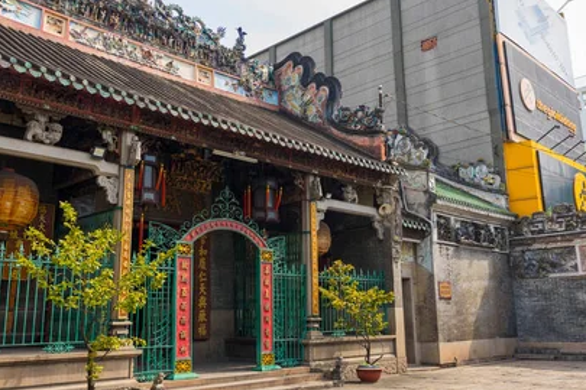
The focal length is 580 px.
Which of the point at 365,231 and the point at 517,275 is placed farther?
the point at 517,275

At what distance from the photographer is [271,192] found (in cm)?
1102

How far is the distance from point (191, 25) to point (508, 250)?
11.2m

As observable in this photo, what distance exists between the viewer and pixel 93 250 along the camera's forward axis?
6.76 metres

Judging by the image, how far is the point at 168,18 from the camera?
445 inches

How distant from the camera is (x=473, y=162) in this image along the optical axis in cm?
1979

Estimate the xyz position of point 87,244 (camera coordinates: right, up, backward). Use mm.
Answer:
(-2424, -587, -6799)

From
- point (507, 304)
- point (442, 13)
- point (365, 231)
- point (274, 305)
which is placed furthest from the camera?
point (442, 13)

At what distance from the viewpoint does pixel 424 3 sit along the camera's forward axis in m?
23.4

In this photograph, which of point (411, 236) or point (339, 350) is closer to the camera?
point (339, 350)

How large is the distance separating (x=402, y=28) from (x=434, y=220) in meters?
12.4

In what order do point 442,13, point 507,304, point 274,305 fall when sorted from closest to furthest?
point 274,305 < point 507,304 < point 442,13

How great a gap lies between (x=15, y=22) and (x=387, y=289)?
8.69m

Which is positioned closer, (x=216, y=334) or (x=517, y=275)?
(x=216, y=334)

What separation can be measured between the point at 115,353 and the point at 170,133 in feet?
11.0

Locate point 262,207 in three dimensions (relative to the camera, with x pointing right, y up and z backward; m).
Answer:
(-0.58, -0.23, -11.00)

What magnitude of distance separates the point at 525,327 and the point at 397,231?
657cm

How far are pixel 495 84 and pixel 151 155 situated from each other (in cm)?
1523

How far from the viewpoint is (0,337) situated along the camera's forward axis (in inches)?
340

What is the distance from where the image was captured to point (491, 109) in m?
20.5

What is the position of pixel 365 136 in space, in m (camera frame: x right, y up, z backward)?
(1.60, 1.30, -12.72)

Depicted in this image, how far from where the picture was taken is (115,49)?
1030cm

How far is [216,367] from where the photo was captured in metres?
10.4
